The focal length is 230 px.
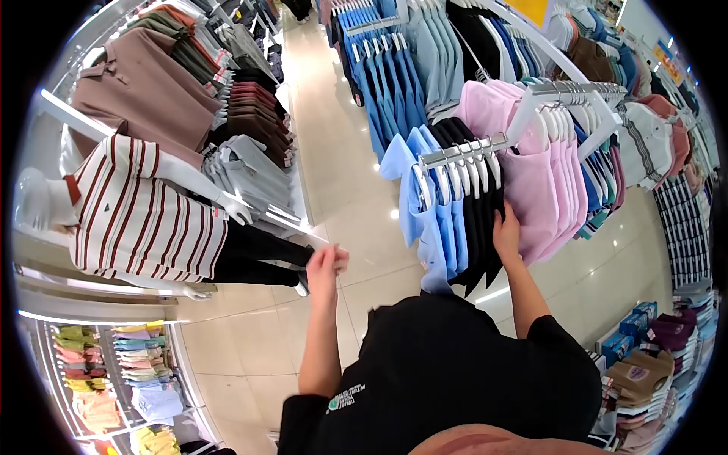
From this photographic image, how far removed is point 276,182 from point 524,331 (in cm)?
156.2

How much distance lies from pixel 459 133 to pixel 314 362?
675mm

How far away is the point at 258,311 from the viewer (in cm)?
175.0

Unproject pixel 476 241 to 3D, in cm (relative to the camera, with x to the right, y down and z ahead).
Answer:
(26.5, 1.2, 54.0)

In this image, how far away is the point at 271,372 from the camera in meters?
1.734

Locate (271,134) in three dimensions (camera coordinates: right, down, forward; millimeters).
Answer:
(-659, -683, 1343)

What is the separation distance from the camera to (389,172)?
87.0cm

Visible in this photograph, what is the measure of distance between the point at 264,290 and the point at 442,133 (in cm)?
178.2

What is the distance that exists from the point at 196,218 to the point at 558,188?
1.090m

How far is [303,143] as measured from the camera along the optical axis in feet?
6.627

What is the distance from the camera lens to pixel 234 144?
3.500ft

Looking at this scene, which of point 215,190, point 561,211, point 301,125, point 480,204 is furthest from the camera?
point 301,125

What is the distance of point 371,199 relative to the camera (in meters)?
1.835

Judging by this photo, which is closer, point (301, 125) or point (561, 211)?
point (561, 211)

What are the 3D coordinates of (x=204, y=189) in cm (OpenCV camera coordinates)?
(-62.9, -18.0, 70.7)

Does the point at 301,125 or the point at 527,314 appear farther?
the point at 301,125

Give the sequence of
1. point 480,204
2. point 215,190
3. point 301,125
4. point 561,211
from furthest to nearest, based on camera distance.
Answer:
point 301,125 → point 215,190 → point 480,204 → point 561,211

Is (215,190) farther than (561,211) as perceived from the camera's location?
Yes

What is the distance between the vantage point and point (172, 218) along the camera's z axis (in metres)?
0.559

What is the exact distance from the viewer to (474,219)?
52.8 centimetres

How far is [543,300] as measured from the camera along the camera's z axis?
15.93 inches

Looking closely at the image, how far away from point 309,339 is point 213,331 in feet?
7.308

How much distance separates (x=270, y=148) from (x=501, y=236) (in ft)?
4.786
